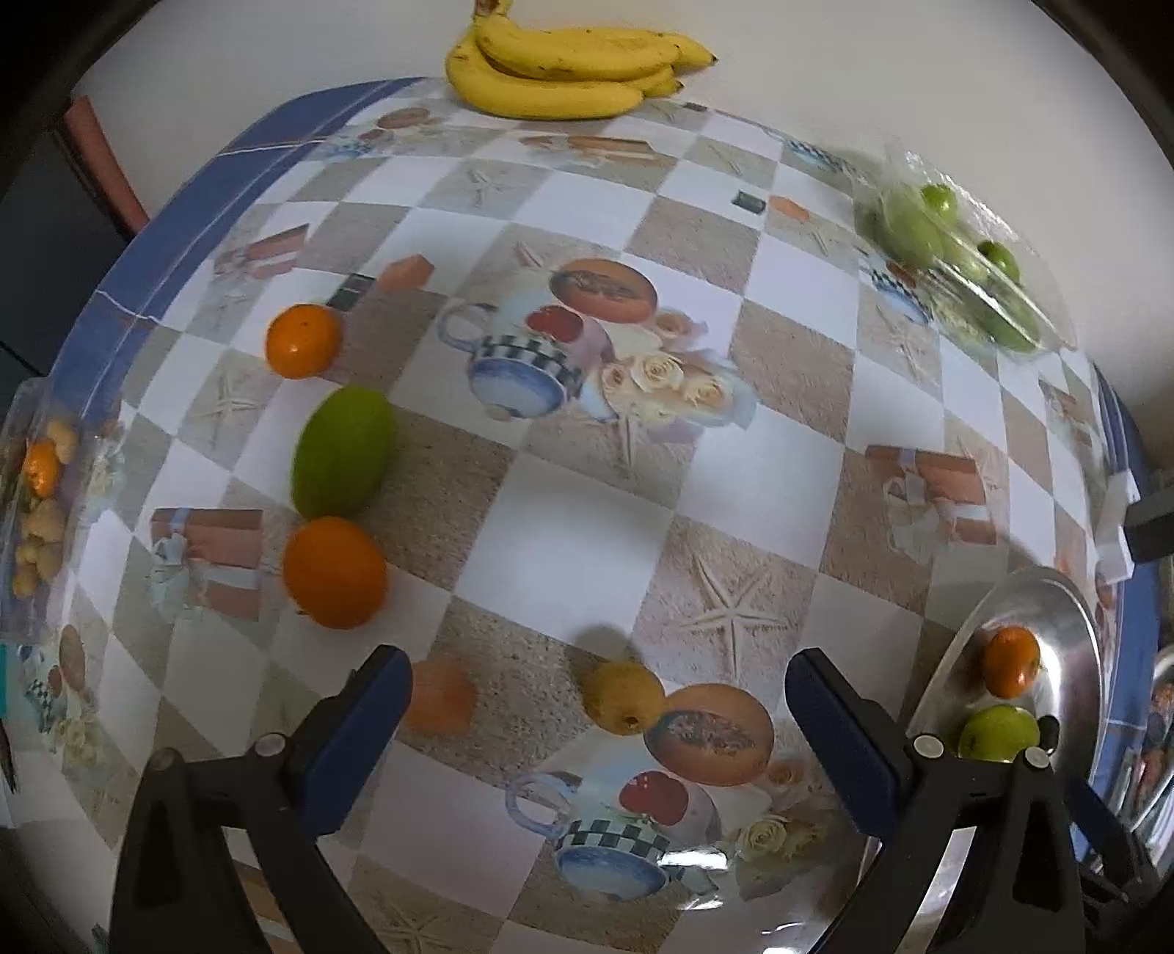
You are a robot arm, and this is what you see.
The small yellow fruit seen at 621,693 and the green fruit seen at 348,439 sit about 129 millimeters from each other.
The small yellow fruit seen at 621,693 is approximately 27 millimeters in width.
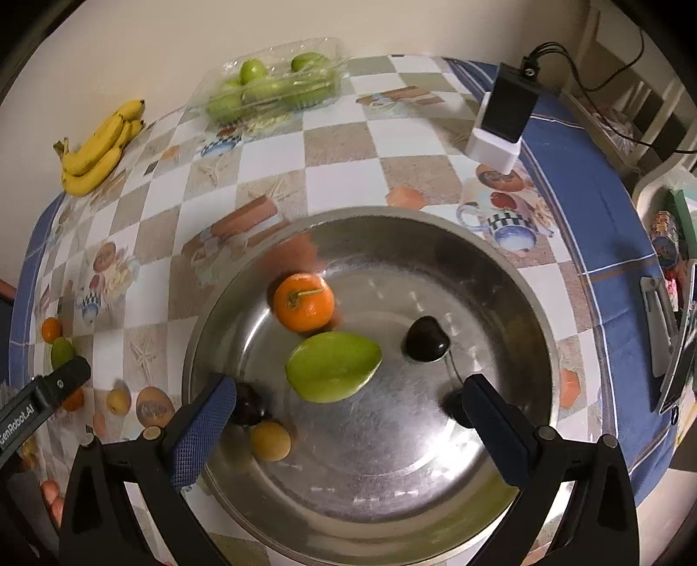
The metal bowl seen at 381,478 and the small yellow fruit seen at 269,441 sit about 76 millimeters from each other.
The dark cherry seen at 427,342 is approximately 26 millimeters in width.
